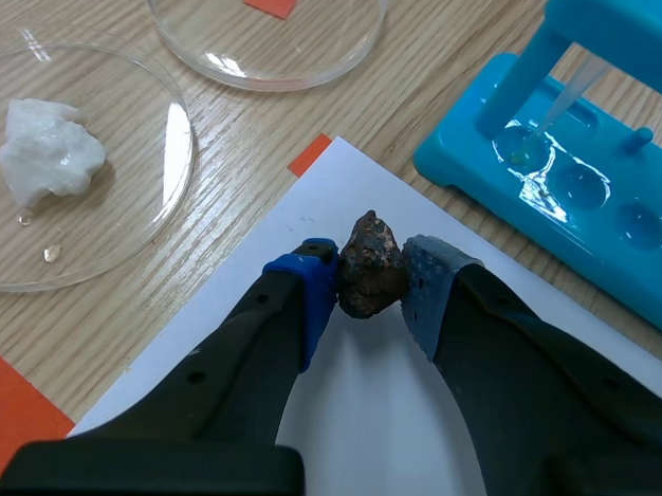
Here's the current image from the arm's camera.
In this picture, how far from the camera is the white paper at pixel x=361, y=420?
4.5 inches

Work out how far the white mineral at pixel x=50, y=161 is from the camera's viewpoint.
4.7 inches

Along the viewing direction, how far away is the empty petri dish at pixel x=309, y=61?
6.2 inches

closest to cam between the dark brown mineral at pixel x=370, y=277 and the spot at x=465, y=92?
the dark brown mineral at pixel x=370, y=277

does the spot at x=228, y=324 exceed 6 inches in distance from the camera
(Y/N)
N

is the spot at x=390, y=252 further away than 3 inches from cam
(Y/N)
Y

